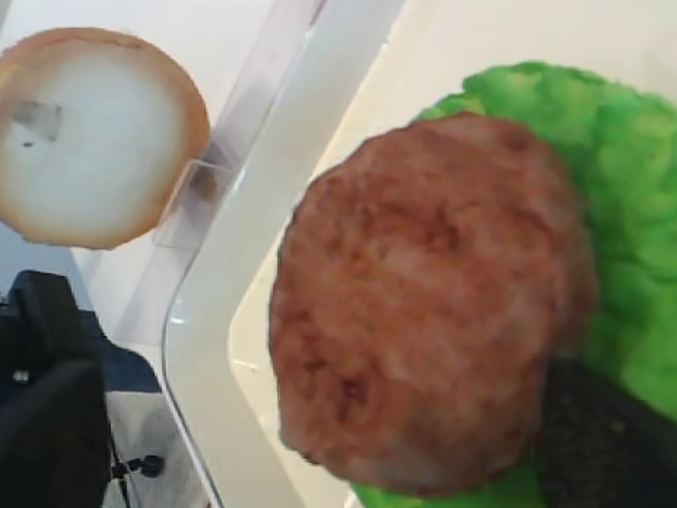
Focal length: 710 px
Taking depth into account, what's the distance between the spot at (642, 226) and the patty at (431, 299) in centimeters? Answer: Roughly 4.8 cm.
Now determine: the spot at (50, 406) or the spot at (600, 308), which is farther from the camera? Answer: The spot at (600, 308).
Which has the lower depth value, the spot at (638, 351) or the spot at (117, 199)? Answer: The spot at (638, 351).
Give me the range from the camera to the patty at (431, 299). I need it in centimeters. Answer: Roughly 13.6 cm.
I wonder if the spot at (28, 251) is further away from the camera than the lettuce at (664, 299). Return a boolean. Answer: True
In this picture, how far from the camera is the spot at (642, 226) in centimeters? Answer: Roughly 14.7 cm.
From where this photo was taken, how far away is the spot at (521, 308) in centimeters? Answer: Roughly 13.2 cm.
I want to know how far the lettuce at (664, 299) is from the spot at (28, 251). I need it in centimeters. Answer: Roughly 88.0 cm.
